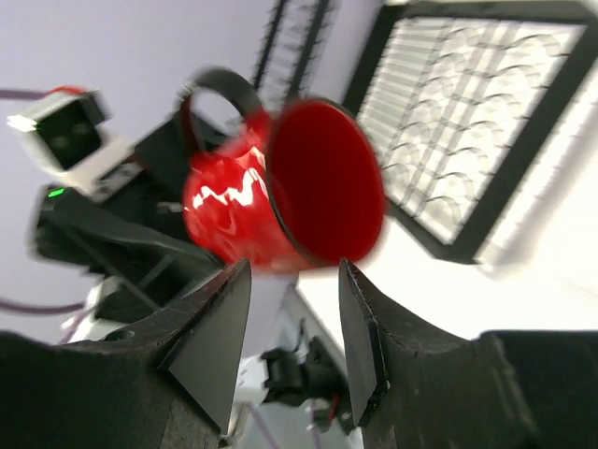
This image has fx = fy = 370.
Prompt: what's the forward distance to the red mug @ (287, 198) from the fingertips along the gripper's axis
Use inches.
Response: The red mug @ (287, 198) is 3.0 inches ahead.

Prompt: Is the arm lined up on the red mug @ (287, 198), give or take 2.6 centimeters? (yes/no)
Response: No.

